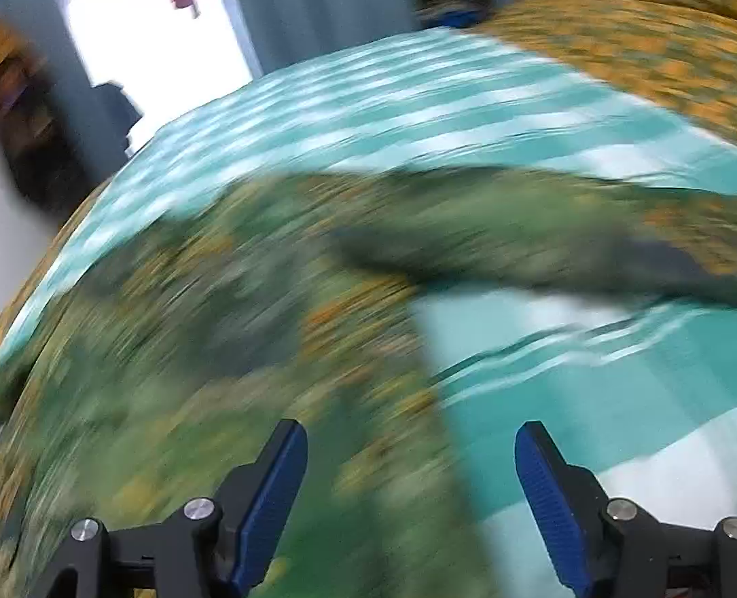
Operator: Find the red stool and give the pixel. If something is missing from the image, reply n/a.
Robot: n/a
Operator: Say whether the jacket at pixel <199, 334> sits closer to the lens than the point at <700, 109> does. If something is missing from the image, reply n/a.
Robot: Yep.
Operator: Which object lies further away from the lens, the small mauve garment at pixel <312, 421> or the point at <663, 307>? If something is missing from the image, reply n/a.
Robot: n/a
